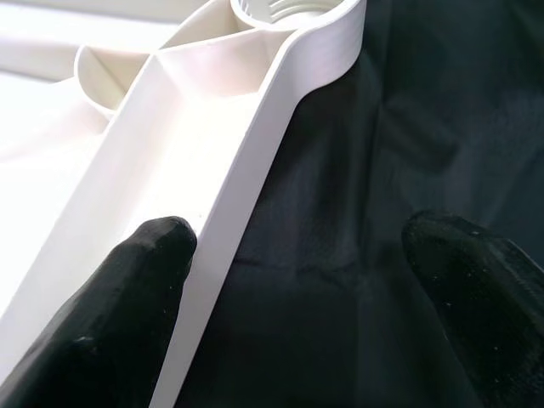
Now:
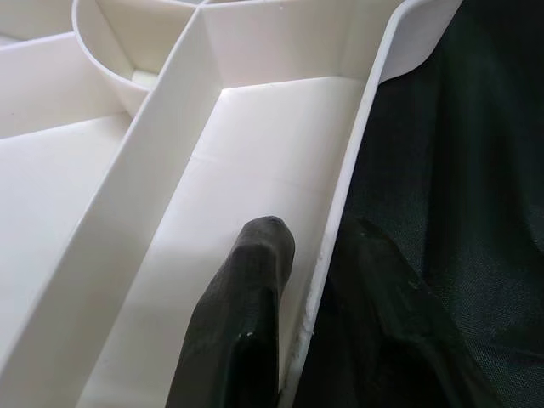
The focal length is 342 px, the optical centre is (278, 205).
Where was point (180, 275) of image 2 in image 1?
hidden
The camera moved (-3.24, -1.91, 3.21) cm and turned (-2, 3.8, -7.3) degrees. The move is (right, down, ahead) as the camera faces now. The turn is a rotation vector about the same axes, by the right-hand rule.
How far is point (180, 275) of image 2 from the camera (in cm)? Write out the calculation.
Same point in image 1: hidden, so can't triangulate
Estimated depth: about 12.8 cm
